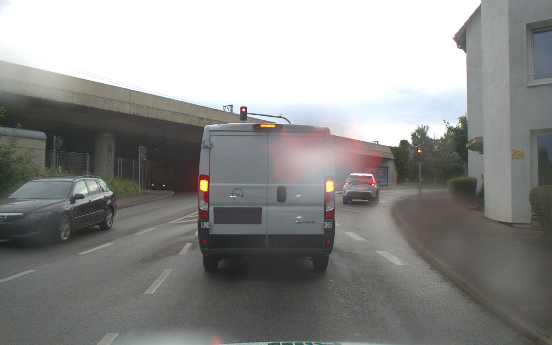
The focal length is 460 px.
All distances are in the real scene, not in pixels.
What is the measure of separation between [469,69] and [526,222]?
54.6 ft

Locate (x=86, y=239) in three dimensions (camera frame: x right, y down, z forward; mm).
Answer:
(-4569, 1576, 10962)

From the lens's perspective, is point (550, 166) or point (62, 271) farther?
point (550, 166)

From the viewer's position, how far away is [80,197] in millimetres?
11862

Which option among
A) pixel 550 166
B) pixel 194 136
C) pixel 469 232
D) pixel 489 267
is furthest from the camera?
pixel 194 136

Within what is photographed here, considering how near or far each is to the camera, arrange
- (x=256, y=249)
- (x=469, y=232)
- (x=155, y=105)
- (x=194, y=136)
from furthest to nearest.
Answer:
(x=194, y=136) → (x=155, y=105) → (x=469, y=232) → (x=256, y=249)

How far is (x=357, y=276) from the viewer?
22.7ft

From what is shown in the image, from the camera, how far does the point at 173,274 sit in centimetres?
660

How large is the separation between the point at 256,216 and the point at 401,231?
7.33 metres

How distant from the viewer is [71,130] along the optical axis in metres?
37.3

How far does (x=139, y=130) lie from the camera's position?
3845 cm

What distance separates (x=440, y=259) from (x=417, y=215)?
27.0ft

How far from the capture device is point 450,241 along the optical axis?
32.6 ft

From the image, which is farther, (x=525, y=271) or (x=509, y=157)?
(x=509, y=157)

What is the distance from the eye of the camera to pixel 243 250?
21.7 feet

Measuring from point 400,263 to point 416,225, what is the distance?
5128mm

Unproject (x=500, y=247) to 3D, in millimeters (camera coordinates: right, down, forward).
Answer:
(4283, 1436, 9035)

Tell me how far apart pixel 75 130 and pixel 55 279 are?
33.6 meters

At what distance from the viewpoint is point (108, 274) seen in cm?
714

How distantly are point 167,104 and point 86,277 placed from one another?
31.9 m

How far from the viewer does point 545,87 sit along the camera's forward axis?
12.2 m

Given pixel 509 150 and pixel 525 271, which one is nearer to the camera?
pixel 525 271

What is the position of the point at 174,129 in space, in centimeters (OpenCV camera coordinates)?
(-944, -337, 4127)
